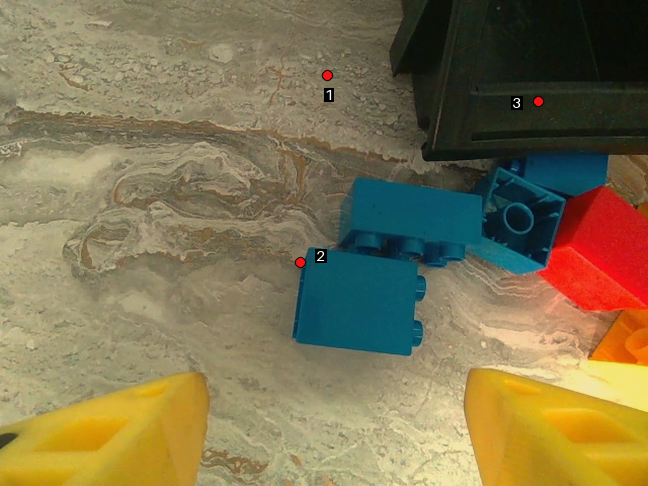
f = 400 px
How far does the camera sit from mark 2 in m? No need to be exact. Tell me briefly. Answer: Mark 2 lies at roughly 0.16 m from the camera.
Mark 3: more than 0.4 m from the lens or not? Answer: no
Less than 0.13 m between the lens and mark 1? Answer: no
